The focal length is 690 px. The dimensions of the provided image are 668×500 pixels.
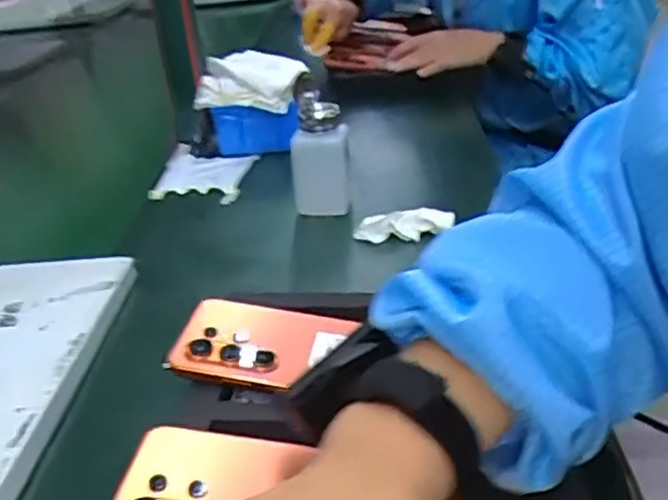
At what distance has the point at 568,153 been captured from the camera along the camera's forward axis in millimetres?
360

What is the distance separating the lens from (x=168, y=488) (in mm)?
341

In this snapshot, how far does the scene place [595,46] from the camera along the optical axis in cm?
103.0

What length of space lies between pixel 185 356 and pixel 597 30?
86.3 cm

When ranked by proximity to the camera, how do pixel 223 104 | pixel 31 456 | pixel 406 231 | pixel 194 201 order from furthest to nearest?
pixel 223 104
pixel 194 201
pixel 406 231
pixel 31 456

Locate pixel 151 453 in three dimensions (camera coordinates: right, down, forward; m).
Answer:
(-0.094, 0.105, 0.355)

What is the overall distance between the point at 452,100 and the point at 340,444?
79.5cm

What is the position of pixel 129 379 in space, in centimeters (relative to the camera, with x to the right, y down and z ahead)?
(-15.8, 10.0, 53.2)

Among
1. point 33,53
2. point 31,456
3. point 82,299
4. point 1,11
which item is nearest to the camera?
point 31,456

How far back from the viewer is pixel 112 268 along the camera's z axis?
57.4cm

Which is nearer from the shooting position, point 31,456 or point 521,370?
point 521,370

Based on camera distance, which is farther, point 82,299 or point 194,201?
point 194,201

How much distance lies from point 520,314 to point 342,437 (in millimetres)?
93

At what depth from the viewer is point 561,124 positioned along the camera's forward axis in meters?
1.178

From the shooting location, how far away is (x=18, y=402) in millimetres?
435

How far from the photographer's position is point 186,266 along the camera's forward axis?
60.6cm

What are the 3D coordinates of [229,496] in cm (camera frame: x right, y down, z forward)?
(-5.1, 12.0, 33.6)

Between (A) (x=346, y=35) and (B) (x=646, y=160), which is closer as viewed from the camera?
(B) (x=646, y=160)

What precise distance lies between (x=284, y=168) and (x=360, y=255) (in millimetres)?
236

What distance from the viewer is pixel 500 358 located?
0.287 m

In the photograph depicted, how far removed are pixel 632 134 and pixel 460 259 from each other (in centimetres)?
9.5

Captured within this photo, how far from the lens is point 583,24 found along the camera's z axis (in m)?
1.022

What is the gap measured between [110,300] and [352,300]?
0.621 ft
